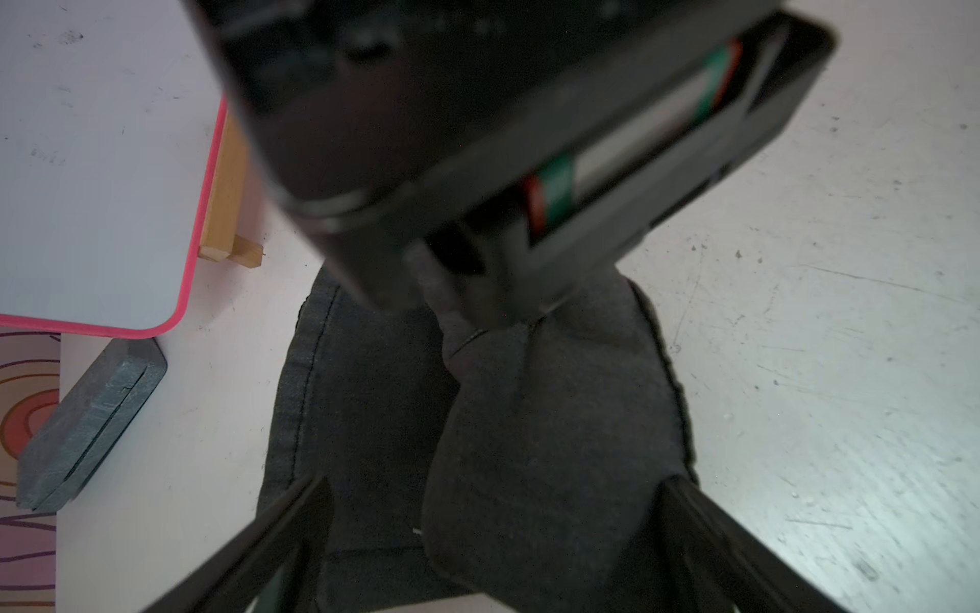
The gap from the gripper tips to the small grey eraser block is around 38.5 centimetres.
